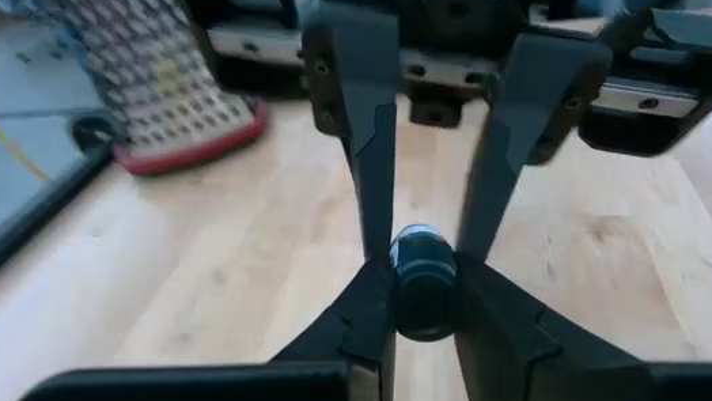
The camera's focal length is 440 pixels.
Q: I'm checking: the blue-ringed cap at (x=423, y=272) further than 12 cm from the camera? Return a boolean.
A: false
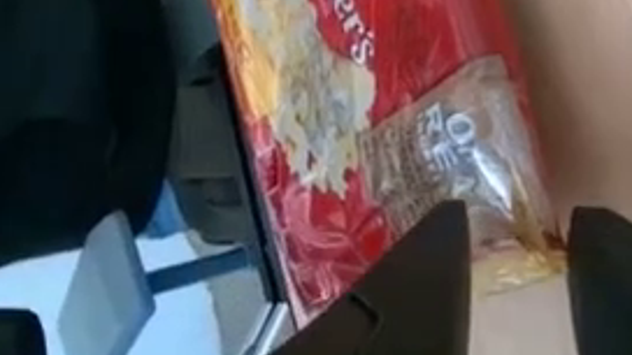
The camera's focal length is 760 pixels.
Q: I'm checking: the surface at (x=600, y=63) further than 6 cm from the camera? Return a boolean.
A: true
